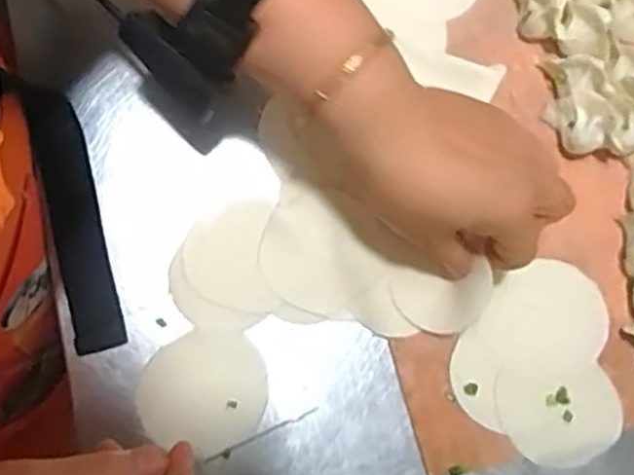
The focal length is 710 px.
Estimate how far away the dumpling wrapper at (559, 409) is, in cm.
43.5
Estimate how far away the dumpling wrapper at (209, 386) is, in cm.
43.6
